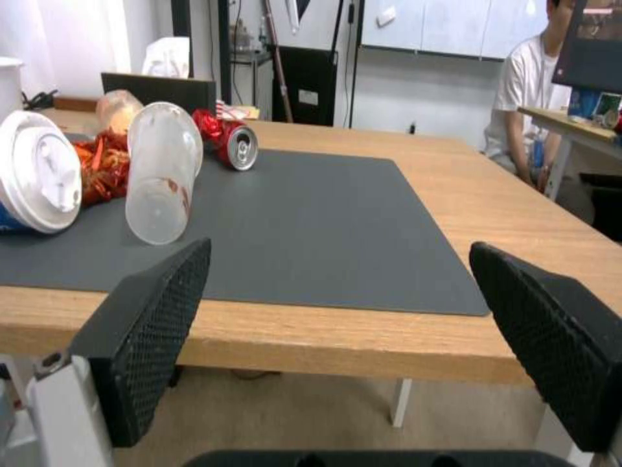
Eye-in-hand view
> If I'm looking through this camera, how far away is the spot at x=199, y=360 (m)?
0.23
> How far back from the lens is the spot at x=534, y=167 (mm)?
1710
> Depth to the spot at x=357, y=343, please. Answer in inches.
9
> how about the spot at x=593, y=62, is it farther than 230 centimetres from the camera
no
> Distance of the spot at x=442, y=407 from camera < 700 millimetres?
no
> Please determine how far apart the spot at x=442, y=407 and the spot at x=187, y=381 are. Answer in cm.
93
